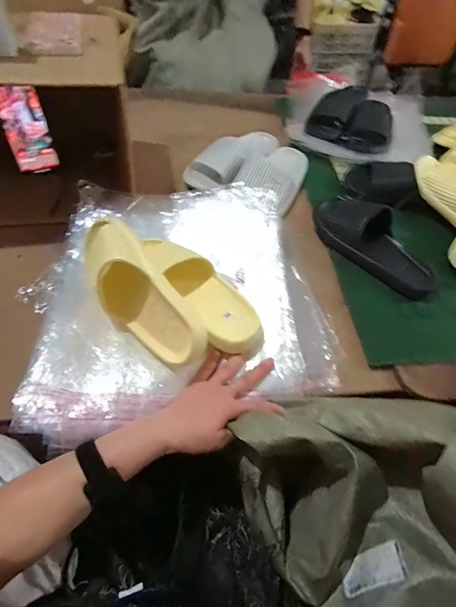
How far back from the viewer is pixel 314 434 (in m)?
0.402

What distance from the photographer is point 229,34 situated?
46.77 inches

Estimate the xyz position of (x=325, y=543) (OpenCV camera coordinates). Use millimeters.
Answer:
(105, 258, 379)

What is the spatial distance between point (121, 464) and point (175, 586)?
0.537 ft

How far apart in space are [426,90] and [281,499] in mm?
2439

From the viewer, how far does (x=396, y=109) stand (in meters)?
0.985

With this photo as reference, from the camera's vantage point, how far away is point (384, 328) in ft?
1.850

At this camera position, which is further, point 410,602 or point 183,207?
point 183,207

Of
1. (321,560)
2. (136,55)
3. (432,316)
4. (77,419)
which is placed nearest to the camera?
(321,560)

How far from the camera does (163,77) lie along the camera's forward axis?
3.626 feet

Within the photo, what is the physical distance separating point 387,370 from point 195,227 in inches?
15.18

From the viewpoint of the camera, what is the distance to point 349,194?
29.19 inches

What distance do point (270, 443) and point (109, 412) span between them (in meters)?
0.197

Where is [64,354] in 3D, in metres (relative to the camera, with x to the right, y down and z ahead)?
(-0.213, 0.066, 0.463)

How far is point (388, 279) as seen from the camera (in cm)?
62.2

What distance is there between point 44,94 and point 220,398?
62.0cm

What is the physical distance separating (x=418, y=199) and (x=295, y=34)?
49.29 inches

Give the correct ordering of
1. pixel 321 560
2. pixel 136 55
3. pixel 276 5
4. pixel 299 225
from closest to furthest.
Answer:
pixel 321 560, pixel 299 225, pixel 136 55, pixel 276 5

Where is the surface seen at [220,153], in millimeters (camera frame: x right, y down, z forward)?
(-17, -319, 754)

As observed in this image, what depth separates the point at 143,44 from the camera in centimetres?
103.5

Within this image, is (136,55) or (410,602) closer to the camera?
(410,602)

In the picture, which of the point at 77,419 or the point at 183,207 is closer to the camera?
the point at 77,419

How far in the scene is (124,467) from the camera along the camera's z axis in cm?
38.0
